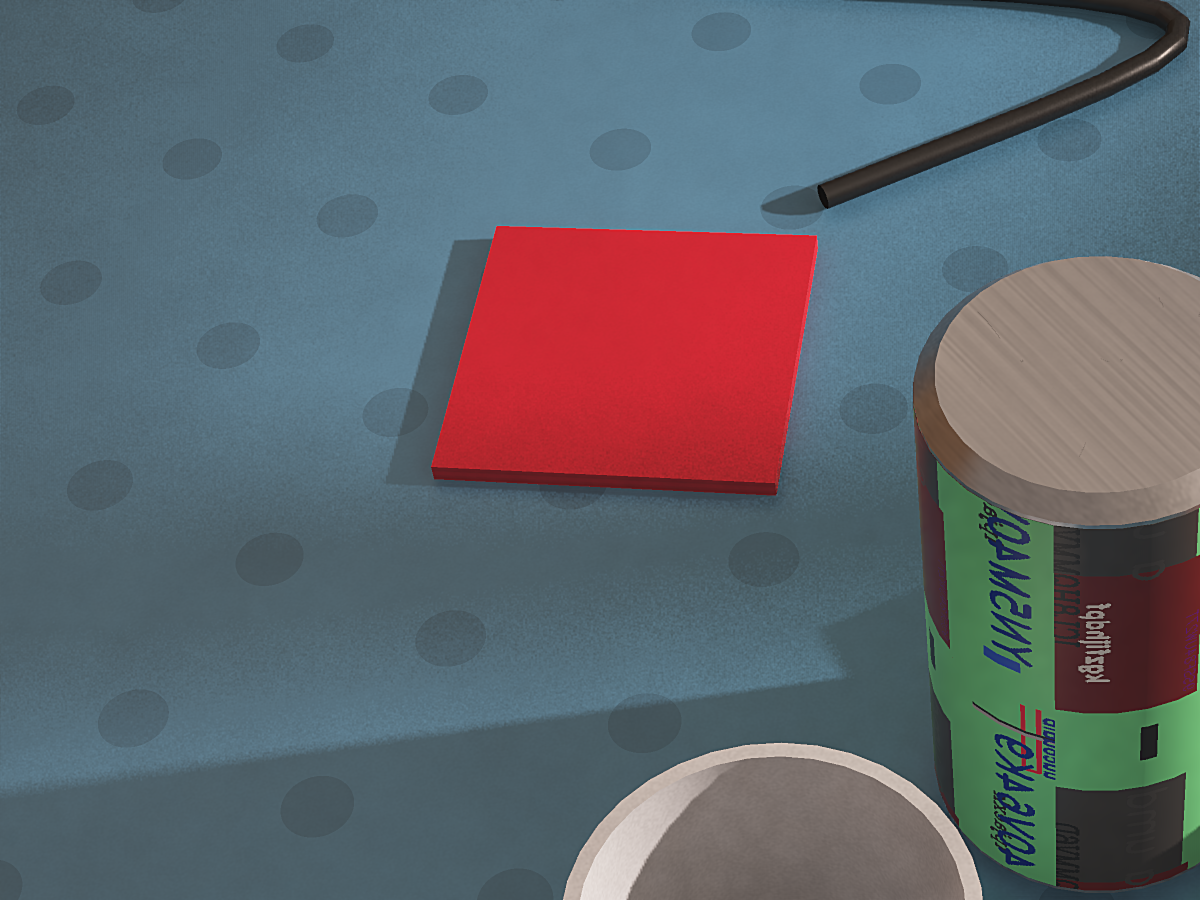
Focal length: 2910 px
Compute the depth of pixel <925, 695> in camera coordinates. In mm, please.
628
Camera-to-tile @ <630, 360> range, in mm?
699
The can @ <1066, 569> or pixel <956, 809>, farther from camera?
pixel <956, 809>
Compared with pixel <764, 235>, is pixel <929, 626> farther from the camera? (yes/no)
No
